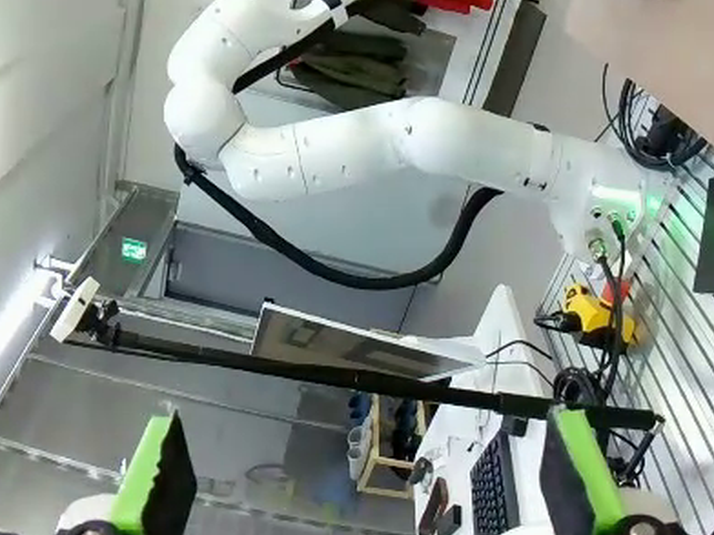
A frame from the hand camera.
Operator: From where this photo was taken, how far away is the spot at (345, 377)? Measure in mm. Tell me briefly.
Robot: The spot at (345, 377) lies at roughly 640 mm from the camera.
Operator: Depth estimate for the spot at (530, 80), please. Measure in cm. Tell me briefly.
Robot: The spot at (530, 80) sits 383.9 cm from the camera.
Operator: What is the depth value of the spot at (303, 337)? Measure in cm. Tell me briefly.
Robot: The spot at (303, 337) has a depth from the camera of 110.4 cm.
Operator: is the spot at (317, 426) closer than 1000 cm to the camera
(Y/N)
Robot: Y
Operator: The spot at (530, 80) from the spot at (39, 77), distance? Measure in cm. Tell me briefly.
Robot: As the crow flies, the spot at (530, 80) to the spot at (39, 77) is 286.1 cm.
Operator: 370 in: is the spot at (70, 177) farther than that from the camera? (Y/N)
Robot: N
